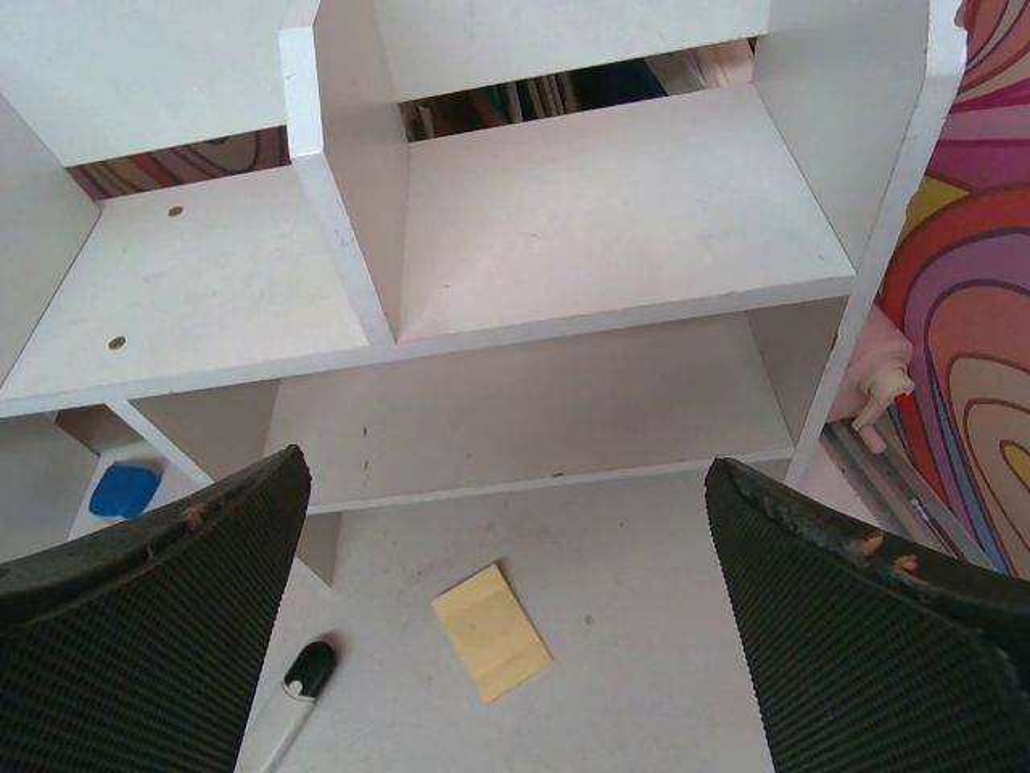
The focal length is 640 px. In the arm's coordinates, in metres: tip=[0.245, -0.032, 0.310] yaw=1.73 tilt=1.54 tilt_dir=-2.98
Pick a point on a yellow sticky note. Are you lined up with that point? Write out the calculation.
Yellow sticky note: at (494, 640)
Going straight down, the gripper lands at: (596, 728)
Error right in the image ≈ -0.063 m
Error up in the image ≈ 0.054 m
Image right, in the arm's axes = (cos(yaw), sin(yaw)) = (cos(1.73), sin(1.73)) = (-0.159, 0.987)
Image up, in the arm's axes = (-sin(yaw), cos(yaw)) = (-0.987, -0.159)
Move = error right × image right + error up × image up = -0.063 × (-0.159, 0.987) + 0.054 × (-0.987, -0.159) = (-0.043, -0.071) m
Target = tip + move = (0.245, -0.032) + (-0.043, -0.071) = (0.202, -0.103) m
Distance to move = √((-0.043)² + (-0.071)²) = 0.083 m
Lined up (within 0.02 m)? 0.083 ≥ 0.02, so no
